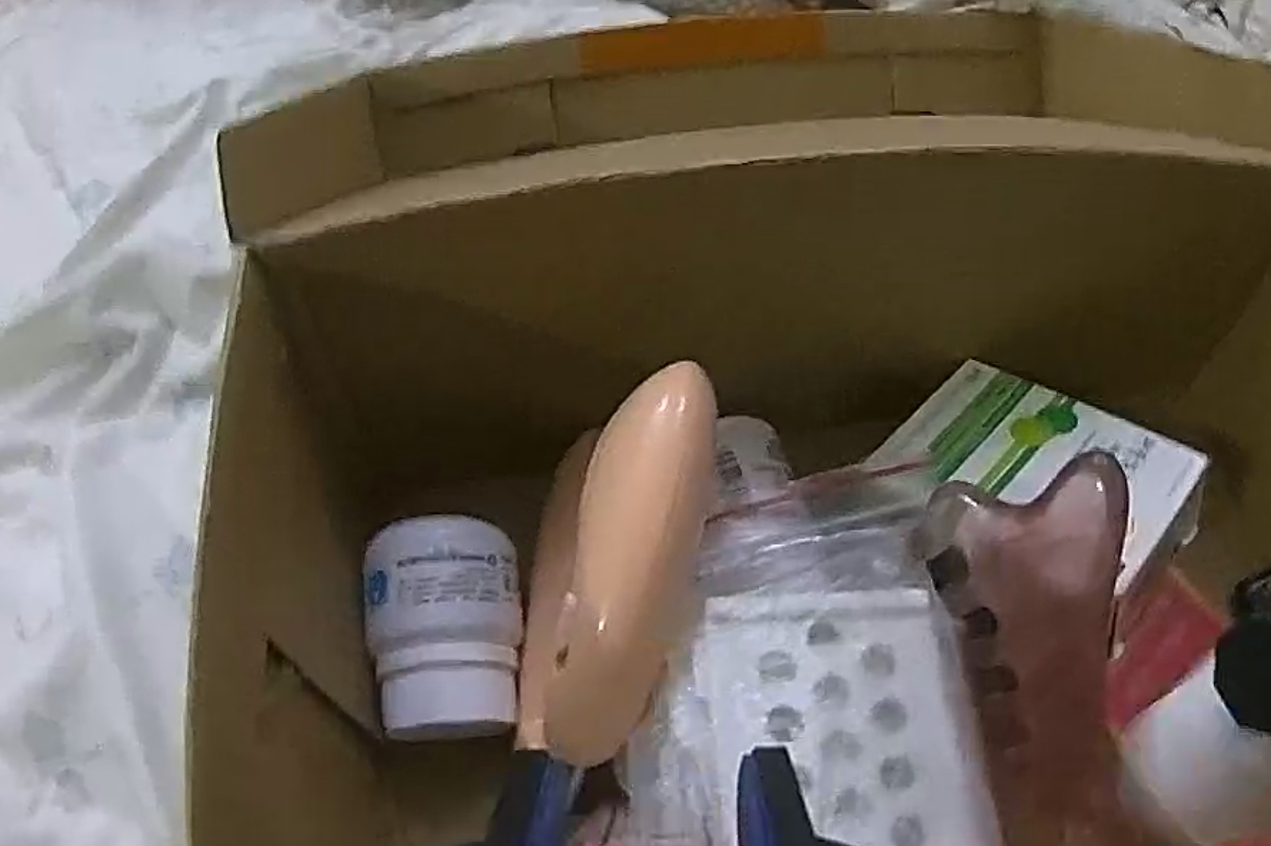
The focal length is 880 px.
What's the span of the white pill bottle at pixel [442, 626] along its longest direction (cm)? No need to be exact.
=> around 5 cm
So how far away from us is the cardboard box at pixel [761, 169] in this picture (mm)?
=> around 175 mm
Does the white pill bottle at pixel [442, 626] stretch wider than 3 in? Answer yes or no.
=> no
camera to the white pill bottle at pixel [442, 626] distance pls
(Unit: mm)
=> around 198 mm
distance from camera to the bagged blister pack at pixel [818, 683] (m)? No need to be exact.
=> around 0.18 m
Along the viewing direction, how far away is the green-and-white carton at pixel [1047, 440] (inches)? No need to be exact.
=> around 8 in
